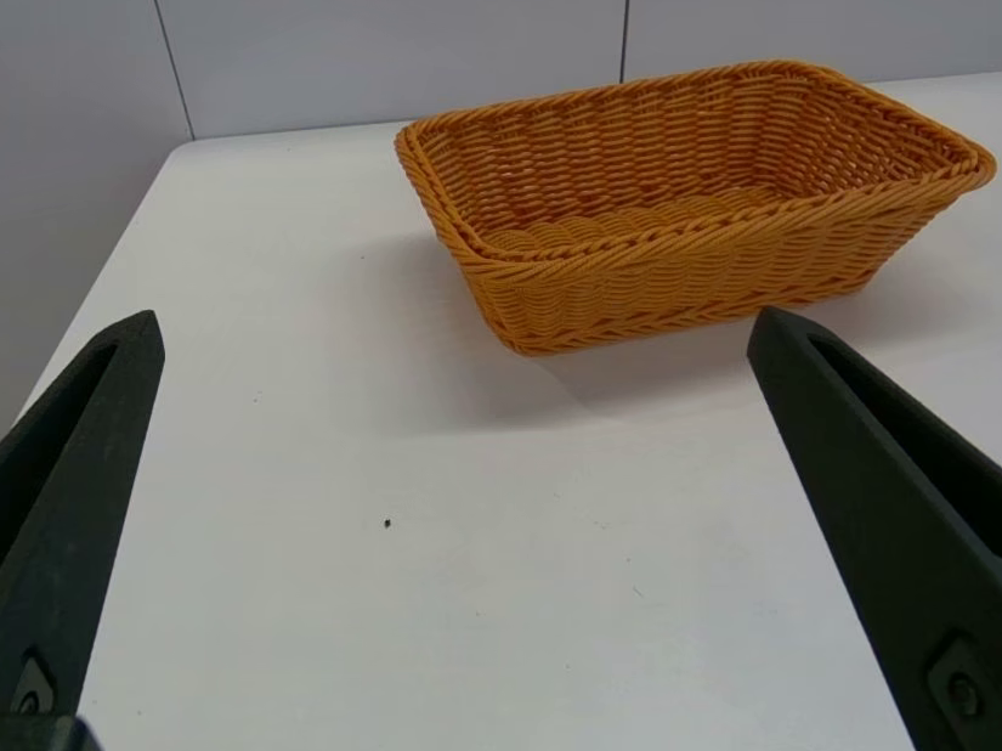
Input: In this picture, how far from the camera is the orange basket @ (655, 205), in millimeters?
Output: 564
